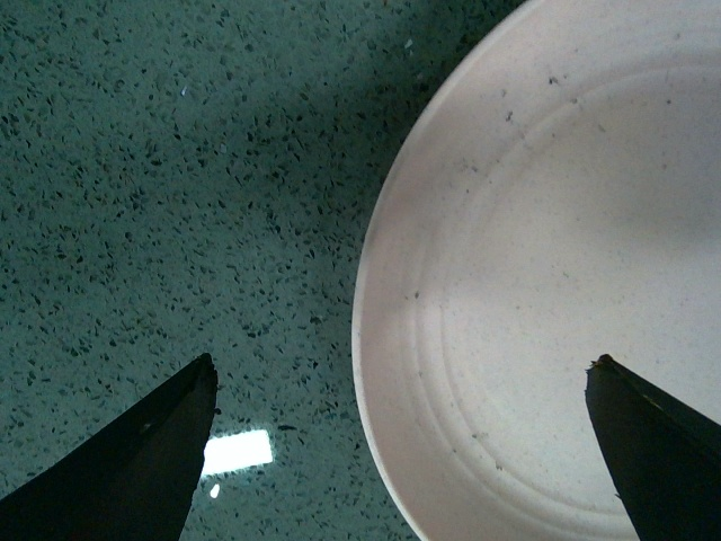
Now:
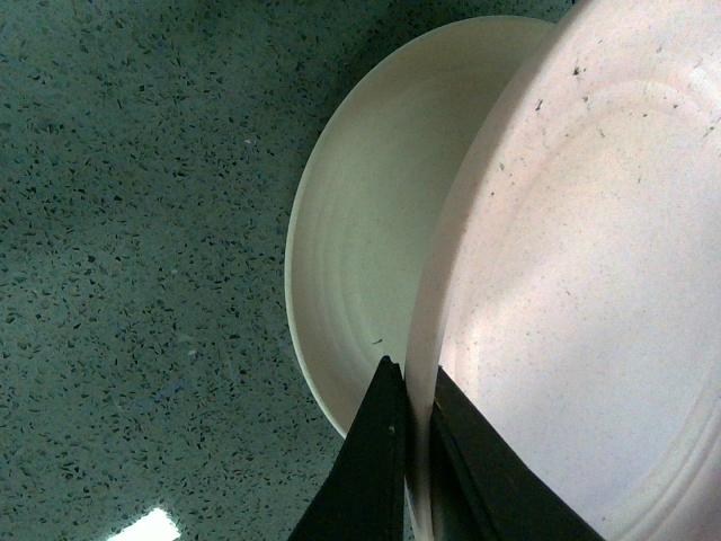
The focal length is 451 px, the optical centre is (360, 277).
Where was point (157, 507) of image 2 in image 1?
out of view
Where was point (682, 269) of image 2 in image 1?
out of view
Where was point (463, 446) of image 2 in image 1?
on the gripper
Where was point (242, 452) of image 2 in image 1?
out of view
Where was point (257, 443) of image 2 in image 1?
out of view
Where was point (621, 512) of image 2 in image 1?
out of view
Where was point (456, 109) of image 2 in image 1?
out of view
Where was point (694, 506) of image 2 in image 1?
out of view
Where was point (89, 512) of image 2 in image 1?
out of view
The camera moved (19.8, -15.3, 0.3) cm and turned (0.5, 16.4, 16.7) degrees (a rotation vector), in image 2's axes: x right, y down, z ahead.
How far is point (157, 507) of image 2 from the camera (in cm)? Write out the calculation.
In image 1: out of view, so can't triangulate
Depth by eye ≈ 19.0 cm
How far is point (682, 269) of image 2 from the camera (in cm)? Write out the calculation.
In image 1: out of view, so can't triangulate
Depth by eye ≈ 14.6 cm
